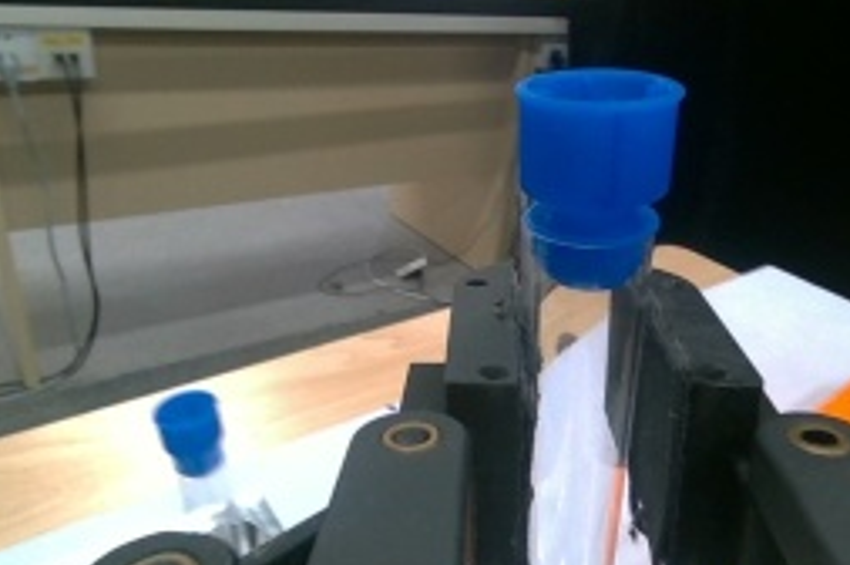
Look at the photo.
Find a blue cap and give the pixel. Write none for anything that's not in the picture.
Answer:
(x=596, y=166)
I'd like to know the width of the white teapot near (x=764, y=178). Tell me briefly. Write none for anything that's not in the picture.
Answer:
none
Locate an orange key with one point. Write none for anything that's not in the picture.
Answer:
none
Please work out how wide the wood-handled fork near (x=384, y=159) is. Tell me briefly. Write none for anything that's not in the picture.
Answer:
none
